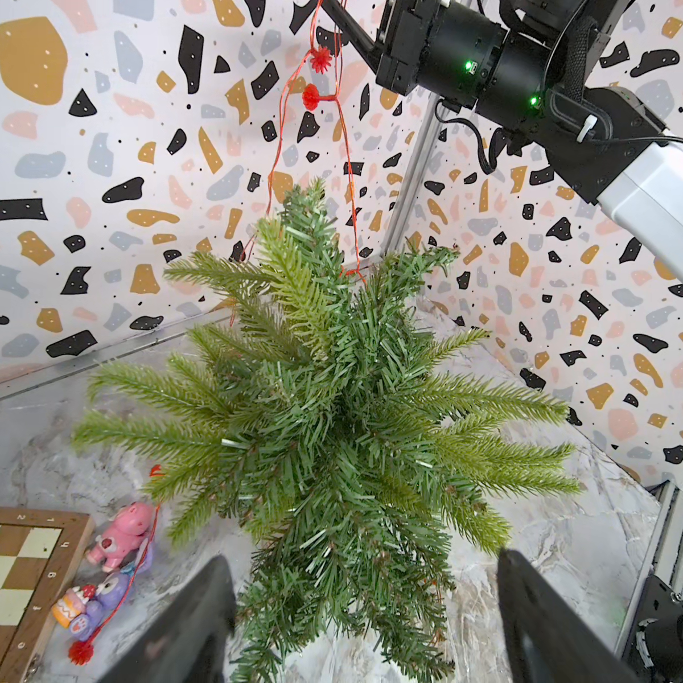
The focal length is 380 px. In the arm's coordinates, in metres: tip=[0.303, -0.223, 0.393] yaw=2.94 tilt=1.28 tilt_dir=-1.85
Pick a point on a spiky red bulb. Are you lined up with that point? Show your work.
Spiky red bulb: pixel (81, 651)
Where the gripper would land, going straight down: below the image
Gap right in the image ≈ -0.162 m
Gap up in the image ≈ 0.039 m
Image right, in the arm's axes = (cos(yaw), sin(yaw)) = (cos(2.94), sin(2.94)) = (-0.980, 0.200)
Image up, in the arm's axes = (-sin(yaw), cos(yaw)) = (-0.200, -0.980)
Move = gap right × image right + gap up × image up = -0.162 × (-0.980, 0.200) + 0.039 × (-0.200, -0.980) = (0.151, -0.071) m
Target = tip + move = (0.303, -0.223) + (0.151, -0.071) = (0.454, -0.294) m
Length of the move = √(0.151² + (-0.071)²) = 0.167 m
Lined up (within 0.02 m)? 0.167 ≥ 0.02, so no
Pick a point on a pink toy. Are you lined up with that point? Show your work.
Pink toy: pixel (122, 535)
Where the gripper would land, going straight down: below the image
Gap right in the image ≈ -0.163 m
Gap up in the image ≈ 0.127 m
Image right, in the arm's axes = (cos(yaw), sin(yaw)) = (cos(2.94), sin(2.94)) = (-0.980, 0.200)
Image up, in the arm's axes = (-sin(yaw), cos(yaw)) = (-0.200, -0.980)
Move = gap right × image right + gap up × image up = -0.163 × (-0.980, 0.200) + 0.127 × (-0.200, -0.980) = (0.134, -0.157) m
Target = tip + move = (0.303, -0.223) + (0.134, -0.157) = (0.437, -0.380) m
Length of the move = √(0.134² + (-0.157)²) = 0.206 m
Lined up (within 0.02 m)? 0.206 ≥ 0.02, so no
